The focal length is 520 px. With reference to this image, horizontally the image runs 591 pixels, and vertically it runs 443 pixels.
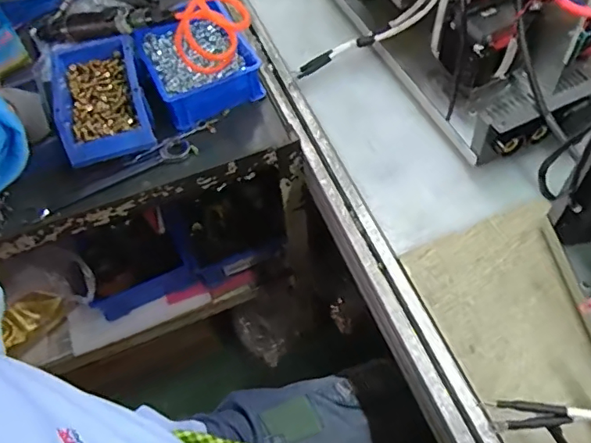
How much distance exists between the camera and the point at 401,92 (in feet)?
2.725

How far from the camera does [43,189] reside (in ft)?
2.319

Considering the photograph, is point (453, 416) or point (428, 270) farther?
point (428, 270)

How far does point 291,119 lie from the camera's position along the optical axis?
0.763 m

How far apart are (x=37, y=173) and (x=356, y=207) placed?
1.409ft

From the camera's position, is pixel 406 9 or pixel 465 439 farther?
pixel 406 9

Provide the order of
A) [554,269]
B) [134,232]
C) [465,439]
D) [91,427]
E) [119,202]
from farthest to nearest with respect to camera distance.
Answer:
[134,232] → [119,202] → [554,269] → [465,439] → [91,427]

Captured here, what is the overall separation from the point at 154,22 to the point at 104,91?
0.409 feet

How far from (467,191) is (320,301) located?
69.6 cm

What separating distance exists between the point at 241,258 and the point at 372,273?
1.522ft

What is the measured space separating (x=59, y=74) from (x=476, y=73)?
1.969ft

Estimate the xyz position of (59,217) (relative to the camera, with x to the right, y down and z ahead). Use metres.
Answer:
(-0.309, -0.005, 0.687)

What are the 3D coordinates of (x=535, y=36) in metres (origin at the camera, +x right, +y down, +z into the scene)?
(0.338, -0.260, 0.712)

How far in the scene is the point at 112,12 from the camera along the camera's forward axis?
773mm

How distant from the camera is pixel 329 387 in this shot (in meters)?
0.731

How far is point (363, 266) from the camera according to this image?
0.635 m

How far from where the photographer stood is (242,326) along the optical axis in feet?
4.172

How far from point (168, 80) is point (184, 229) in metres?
0.423

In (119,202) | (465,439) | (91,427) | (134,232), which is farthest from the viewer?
(134,232)

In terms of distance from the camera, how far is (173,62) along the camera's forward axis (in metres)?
0.811

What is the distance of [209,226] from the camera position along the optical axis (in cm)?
114.6

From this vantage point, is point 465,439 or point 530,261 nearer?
point 465,439

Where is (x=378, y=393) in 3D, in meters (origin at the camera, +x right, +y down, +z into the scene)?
(0.116, 0.240, 0.723)
